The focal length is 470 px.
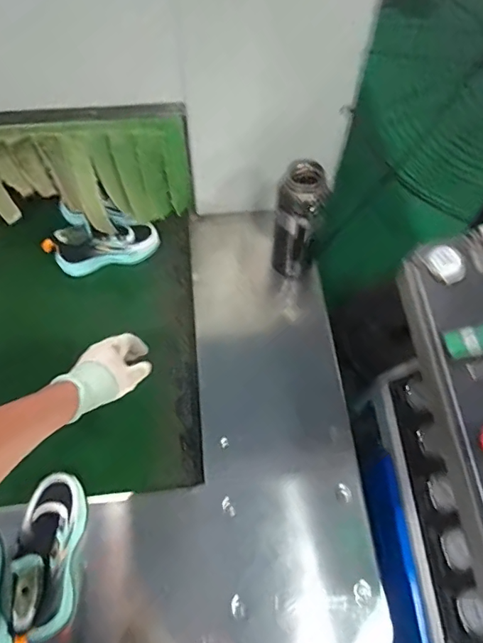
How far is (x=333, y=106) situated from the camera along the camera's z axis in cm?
78.1

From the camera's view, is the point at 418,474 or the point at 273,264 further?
the point at 273,264

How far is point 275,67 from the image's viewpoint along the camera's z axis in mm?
730

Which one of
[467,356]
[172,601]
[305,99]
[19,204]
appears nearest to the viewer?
[467,356]

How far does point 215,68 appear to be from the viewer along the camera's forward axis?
2.388 ft

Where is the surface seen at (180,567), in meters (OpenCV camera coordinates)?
(-0.090, 0.362, 0.698)

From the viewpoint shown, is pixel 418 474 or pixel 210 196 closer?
pixel 418 474

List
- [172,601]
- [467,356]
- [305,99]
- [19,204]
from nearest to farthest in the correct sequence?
[467,356] < [172,601] < [305,99] < [19,204]

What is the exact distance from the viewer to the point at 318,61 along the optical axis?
0.721 m

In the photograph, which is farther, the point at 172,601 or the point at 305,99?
the point at 305,99

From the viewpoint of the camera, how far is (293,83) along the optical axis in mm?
750

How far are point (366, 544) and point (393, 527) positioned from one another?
0.216 metres

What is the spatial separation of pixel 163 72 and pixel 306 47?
21.9 cm

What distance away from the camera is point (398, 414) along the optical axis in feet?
2.795

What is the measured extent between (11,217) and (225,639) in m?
0.809

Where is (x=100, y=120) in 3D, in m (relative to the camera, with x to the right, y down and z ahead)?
(-0.229, -0.326, 0.770)

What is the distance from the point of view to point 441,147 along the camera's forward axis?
3.219 ft

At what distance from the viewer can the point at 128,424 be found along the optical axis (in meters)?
0.826

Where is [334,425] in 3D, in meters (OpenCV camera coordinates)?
(0.150, 0.168, 0.767)

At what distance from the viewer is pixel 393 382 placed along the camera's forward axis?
87.5 cm

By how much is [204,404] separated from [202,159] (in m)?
0.442

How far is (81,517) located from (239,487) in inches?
9.04

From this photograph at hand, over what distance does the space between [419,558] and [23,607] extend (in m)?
0.589
